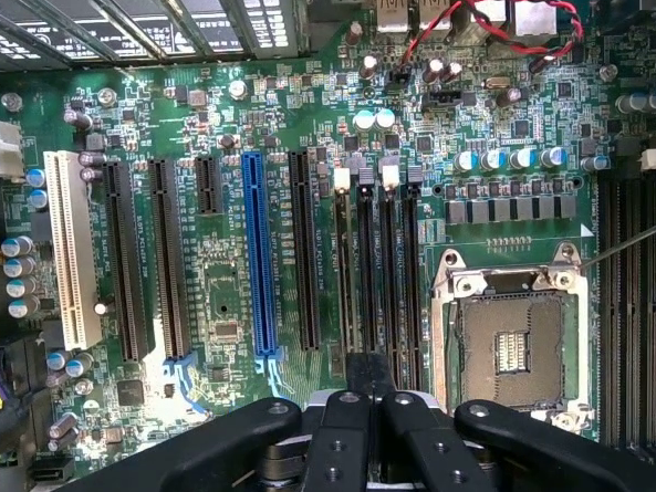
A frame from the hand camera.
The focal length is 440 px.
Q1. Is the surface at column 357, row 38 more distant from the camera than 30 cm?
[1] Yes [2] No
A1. 2

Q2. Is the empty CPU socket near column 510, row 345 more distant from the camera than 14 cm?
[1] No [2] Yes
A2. 2

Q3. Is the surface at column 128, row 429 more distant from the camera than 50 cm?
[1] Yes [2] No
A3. 2

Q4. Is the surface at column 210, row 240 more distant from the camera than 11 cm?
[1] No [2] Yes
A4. 2

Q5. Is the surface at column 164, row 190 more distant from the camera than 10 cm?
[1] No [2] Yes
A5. 2

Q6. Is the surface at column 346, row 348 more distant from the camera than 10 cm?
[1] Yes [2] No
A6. 1

